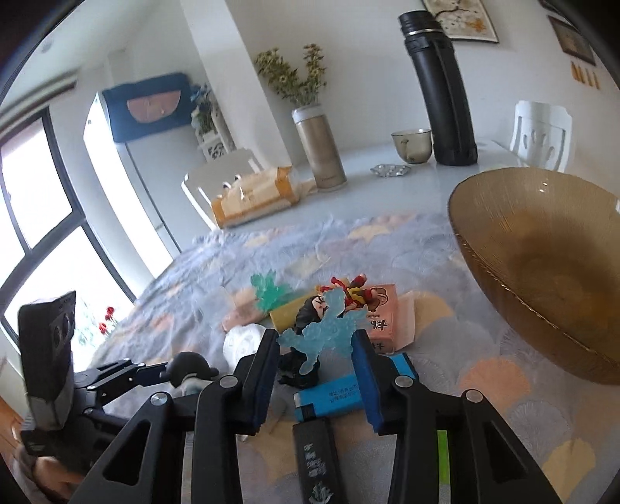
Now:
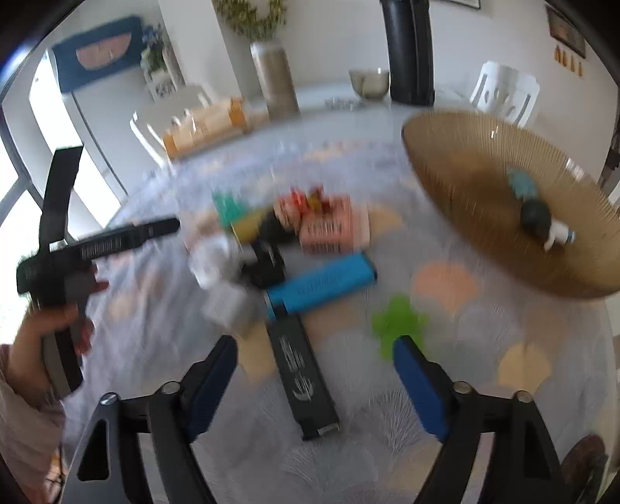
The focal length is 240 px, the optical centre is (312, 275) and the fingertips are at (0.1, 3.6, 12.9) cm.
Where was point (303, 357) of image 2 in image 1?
[325, 465]
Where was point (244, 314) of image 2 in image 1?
[271, 412]
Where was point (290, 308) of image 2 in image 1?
[319, 412]
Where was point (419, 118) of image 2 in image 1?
[465, 183]
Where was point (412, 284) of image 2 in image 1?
[457, 386]
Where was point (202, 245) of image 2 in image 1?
[238, 329]
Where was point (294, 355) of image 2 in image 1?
[316, 462]
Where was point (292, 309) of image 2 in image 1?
[322, 412]
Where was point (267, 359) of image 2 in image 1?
[289, 458]
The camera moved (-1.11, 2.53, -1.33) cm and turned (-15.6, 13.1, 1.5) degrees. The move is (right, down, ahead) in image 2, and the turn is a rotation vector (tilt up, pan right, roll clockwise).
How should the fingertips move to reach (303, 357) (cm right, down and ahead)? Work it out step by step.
In image 1: (325, 465)
Lens distortion: too large to triangulate
Depth by eye ≈ 14.0 cm
Right of the camera ≈ -0.6 cm
Down from the camera ≈ 5.0 cm
Offset = (right, down, depth) - fingertips = (-0.6, 5.0, 14.0) - (0.1, 3.6, 12.9) = (-0.7, 1.4, 1.1) cm
If I closed now, would that point be between the fingertips? maybe
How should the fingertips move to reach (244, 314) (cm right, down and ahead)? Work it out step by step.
In image 1: (271, 412)
Lens distortion: too large to triangulate
Depth by eye ≈ 16.0 cm
Right of the camera ≈ -4.7 cm
Down from the camera ≈ 2.7 cm
Offset = (right, down, depth) - fingertips = (-4.7, 2.7, 16.0) - (0.1, 3.6, 12.9) = (-4.8, -0.9, 3.1) cm
If I closed now, would that point be between the fingertips? no
